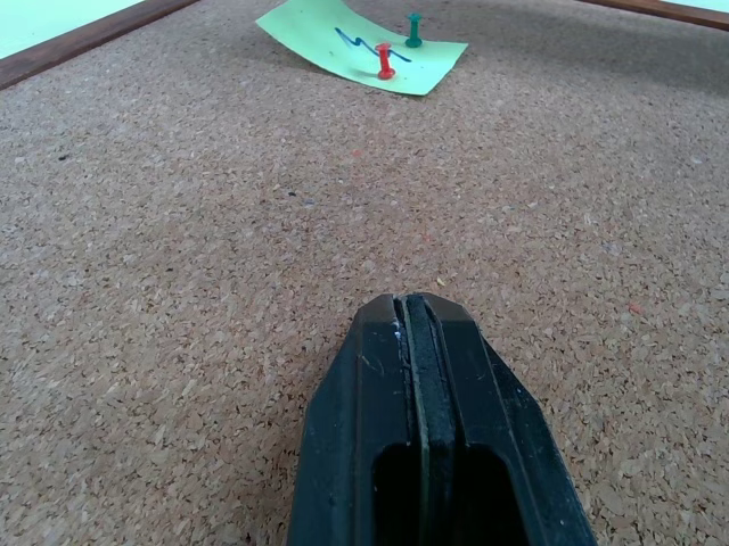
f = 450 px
Please compare the surface at x=560, y=354 and the surface at x=510, y=81 and say which is nearer to the camera.
1) the surface at x=510, y=81
2) the surface at x=560, y=354
Answer:
2
Which one is more in the foreground, the surface at x=98, y=328 or the surface at x=671, y=34?
1) the surface at x=671, y=34
2) the surface at x=98, y=328
Answer:
2
Let me know the depth of the surface at x=598, y=126.
1) 9 cm
2) 17 cm
Answer:
2
Estimate depth: the surface at x=146, y=32.
1) 42 cm
2) 10 cm
3) 21 cm
Answer:
3
How far apart, point to point, are the surface at x=671, y=34 and the surface at x=146, y=32?
1) 89 cm
2) 48 cm
3) 26 cm
Answer:
3
camera to the surface at x=582, y=357 distance pls
1) 10 cm
2) 20 cm
Answer:
1
Distance from the surface at x=510, y=81 to the surface at x=98, y=328?
1) 18 cm
2) 34 cm
3) 9 cm
4) 5 cm
Answer:
1
